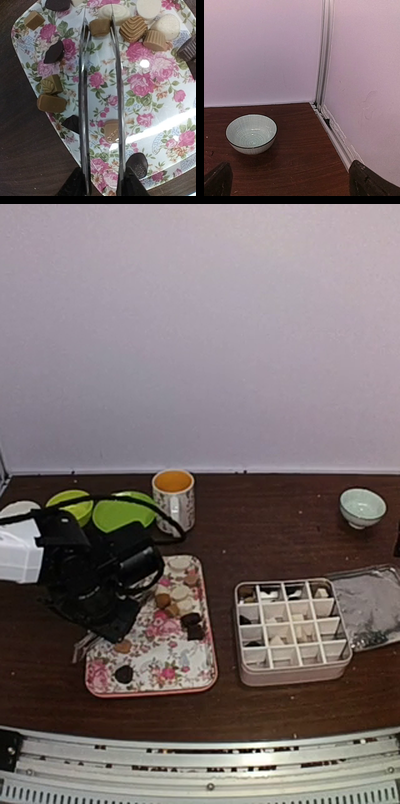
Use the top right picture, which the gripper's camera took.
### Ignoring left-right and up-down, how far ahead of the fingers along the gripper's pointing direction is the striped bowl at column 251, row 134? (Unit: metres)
0.187 metres from the fingertips.

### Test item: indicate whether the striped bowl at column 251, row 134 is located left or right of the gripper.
Looks like left.

